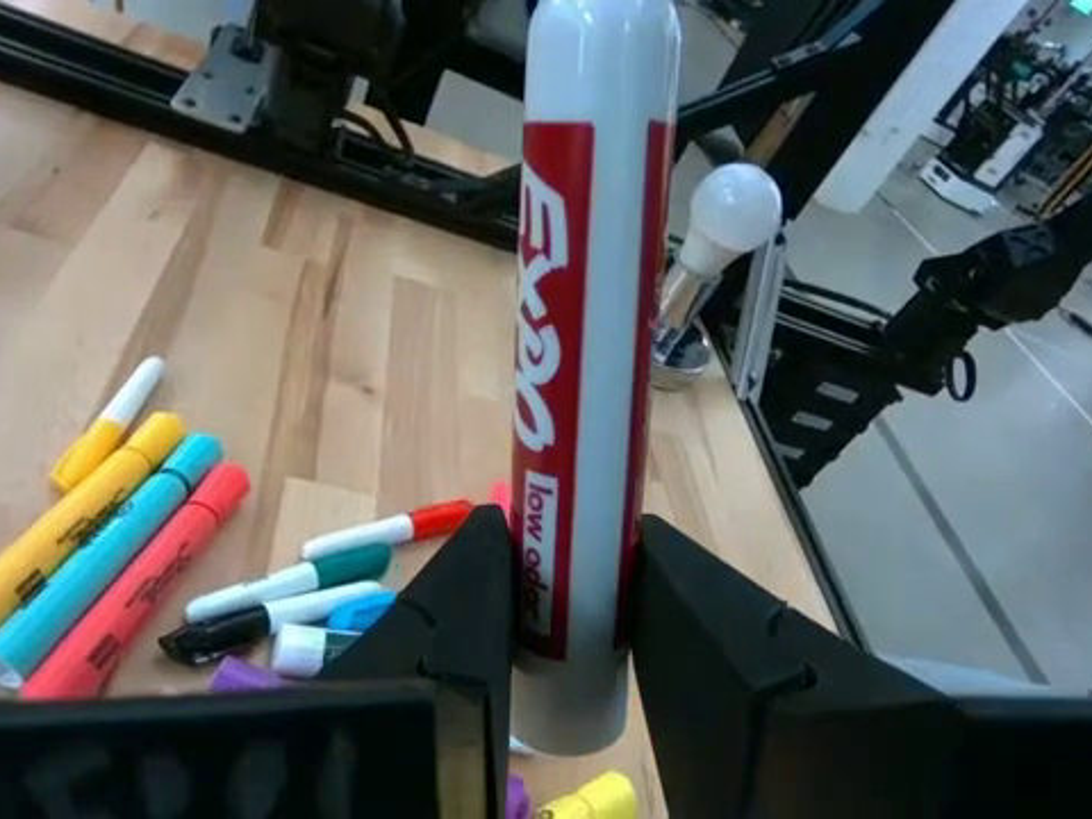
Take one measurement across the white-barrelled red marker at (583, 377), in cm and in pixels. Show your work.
Actual size: about 1.6 cm
Edges: (516, 374), (650, 380)
Size in the image = sqrt((650 - 516)^2 + (380 - 374)^2) = 134 px
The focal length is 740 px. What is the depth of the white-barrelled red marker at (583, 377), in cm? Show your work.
Depth = focal length * actual size / size in the image = 740 * 1.6 / 134 = 8.8 cm
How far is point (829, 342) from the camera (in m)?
0.667
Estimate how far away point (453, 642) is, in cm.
6.7
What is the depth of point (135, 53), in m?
0.529
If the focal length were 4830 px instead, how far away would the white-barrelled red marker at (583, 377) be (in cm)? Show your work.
Depth = focal length * actual size / size in the image = 4830 * 1.6 / 134 = 57.7 cm
